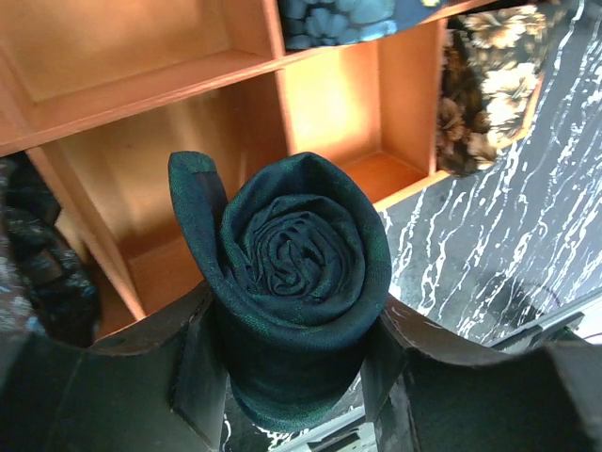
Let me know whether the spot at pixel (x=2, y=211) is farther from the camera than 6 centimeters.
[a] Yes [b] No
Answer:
[a] Yes
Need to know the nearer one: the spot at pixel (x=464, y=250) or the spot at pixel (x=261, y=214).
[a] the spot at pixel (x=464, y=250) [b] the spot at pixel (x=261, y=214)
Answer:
[b] the spot at pixel (x=261, y=214)
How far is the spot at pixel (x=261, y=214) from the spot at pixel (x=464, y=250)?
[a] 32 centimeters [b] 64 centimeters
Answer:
[a] 32 centimeters
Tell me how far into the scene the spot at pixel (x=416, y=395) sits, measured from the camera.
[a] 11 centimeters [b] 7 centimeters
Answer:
[b] 7 centimeters
